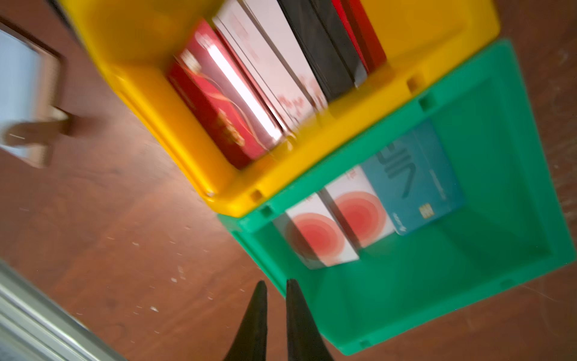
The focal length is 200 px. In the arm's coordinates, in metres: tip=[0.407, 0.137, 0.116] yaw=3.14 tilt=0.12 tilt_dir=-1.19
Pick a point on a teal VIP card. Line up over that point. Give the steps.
Teal VIP card: pixel (409, 172)
Going straight down, the gripper lands at: (280, 191)
Error right in the picture ≈ 0.099 m
Error up in the picture ≈ 0.029 m
Picture right, in the arm's axes = (cos(yaw), sin(yaw)) = (cos(3.14), sin(3.14)) = (-1.000, 0.002)
Picture up, in the arm's axes = (-sin(yaw), cos(yaw)) = (-0.002, -1.000)
Move = error right × picture right + error up × picture up = 0.099 × (-1.000, 0.002) + 0.029 × (-0.002, -1.000) = (-0.099, -0.029) m
Target = tip + move = (0.407, 0.137) + (-0.099, -0.029) = (0.308, 0.108) m
Length of the move = √((-0.099)² + (-0.029)²) = 0.103 m
Lined up already (within 0.02 m)? 0.103 ≥ 0.02, so no
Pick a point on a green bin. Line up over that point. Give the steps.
Green bin: pixel (502, 241)
Going straight down, the gripper lands at: (280, 191)
Error right in the picture ≈ 0.139 m
Error up in the picture ≈ 0.001 m
Picture right, in the arm's axes = (cos(yaw), sin(yaw)) = (cos(3.14), sin(3.14)) = (-1.000, 0.002)
Picture up, in the arm's axes = (-sin(yaw), cos(yaw)) = (-0.002, -1.000)
Move = error right × picture right + error up × picture up = 0.139 × (-1.000, 0.002) + 0.001 × (-0.002, -1.000) = (-0.139, -0.001) m
Target = tip + move = (0.407, 0.137) + (-0.139, -0.001) = (0.268, 0.136) m
Length of the move = √((-0.139)² + (-0.001)²) = 0.139 m
Lined up already (within 0.02 m)? 0.139 ≥ 0.02, so no
